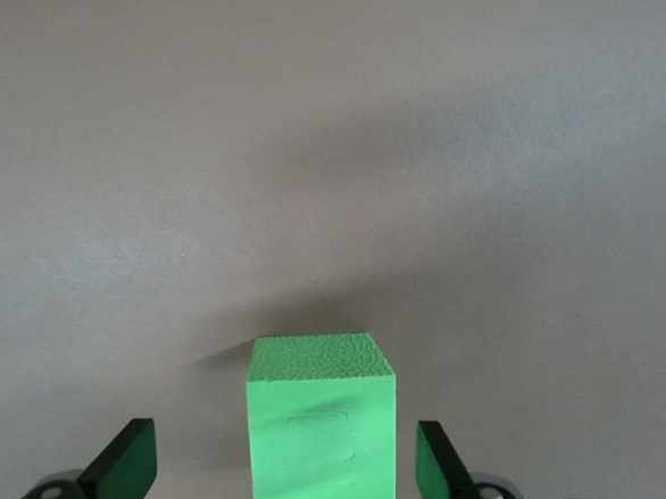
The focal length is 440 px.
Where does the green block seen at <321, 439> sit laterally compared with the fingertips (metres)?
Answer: 0.014 right
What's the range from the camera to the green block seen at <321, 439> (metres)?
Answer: 0.181
